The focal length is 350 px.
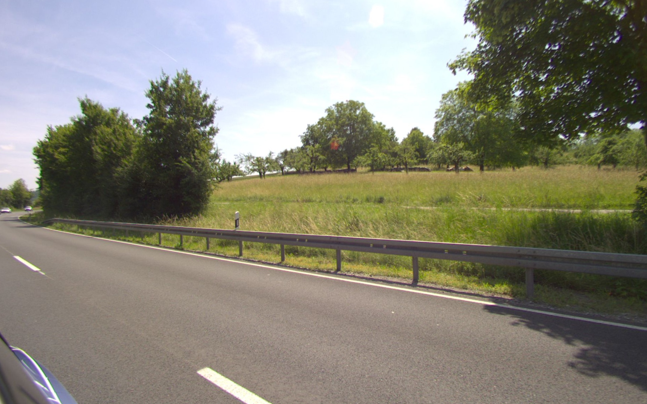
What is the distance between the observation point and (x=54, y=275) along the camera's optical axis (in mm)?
8305

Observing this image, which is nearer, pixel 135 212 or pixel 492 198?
pixel 492 198

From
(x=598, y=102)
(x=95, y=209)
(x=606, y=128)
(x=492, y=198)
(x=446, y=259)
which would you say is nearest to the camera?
(x=446, y=259)

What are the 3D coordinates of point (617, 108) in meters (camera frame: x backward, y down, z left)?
(-8.54, -2.21, -7.14)

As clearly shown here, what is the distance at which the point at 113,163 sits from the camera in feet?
100

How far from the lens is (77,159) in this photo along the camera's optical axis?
115 feet

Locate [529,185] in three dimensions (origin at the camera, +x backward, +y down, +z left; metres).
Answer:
(-20.33, -0.95, -11.91)

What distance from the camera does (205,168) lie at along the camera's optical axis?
22.1 m

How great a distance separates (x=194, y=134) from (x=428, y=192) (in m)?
15.1

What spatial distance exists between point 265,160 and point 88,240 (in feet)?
146

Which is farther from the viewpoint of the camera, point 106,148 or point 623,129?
point 106,148

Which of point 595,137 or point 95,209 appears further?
point 95,209

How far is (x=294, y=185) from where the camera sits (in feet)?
122

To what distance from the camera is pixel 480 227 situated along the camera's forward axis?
1026 centimetres

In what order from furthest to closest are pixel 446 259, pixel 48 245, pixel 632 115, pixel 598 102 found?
pixel 48 245 → pixel 632 115 → pixel 598 102 → pixel 446 259

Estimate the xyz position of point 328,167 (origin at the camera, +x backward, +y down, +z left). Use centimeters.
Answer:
(-6334, -613, -86)

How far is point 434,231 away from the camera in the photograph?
446 inches

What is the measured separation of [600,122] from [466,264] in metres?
6.06

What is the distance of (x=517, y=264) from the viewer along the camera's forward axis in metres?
5.61

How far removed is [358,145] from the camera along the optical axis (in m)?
56.2

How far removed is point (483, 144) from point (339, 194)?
23.4 metres

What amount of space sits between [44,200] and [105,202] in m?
56.5

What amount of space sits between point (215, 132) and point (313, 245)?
2072cm
